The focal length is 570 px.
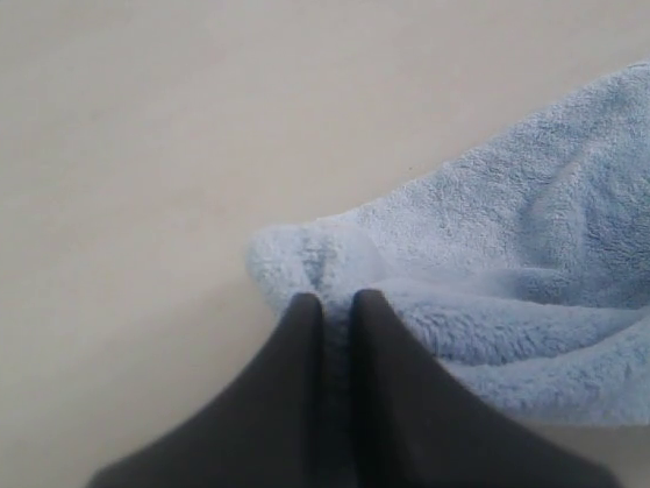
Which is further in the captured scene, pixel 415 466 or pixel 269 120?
pixel 269 120

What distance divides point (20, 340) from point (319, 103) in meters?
0.264

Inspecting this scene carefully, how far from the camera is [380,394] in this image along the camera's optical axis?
0.259ft

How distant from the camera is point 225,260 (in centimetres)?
38.7

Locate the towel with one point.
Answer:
[548, 245]

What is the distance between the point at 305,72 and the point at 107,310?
22.2 centimetres

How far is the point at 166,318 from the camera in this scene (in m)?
0.381

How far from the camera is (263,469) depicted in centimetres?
5.8

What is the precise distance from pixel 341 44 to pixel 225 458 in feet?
1.359

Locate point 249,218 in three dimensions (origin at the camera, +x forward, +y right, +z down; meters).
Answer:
(0.395, -0.052, -0.018)

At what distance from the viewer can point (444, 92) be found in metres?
0.396

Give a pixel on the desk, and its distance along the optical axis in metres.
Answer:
[140,129], 0.450 metres

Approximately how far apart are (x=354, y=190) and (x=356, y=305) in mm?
279

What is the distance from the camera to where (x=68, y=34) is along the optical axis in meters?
0.517

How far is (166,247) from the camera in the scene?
40.2 cm

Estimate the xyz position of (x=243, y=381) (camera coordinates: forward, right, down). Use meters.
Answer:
(0.082, -0.011, 0.019)

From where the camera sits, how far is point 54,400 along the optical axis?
0.378 metres

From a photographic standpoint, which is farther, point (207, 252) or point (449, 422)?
point (207, 252)
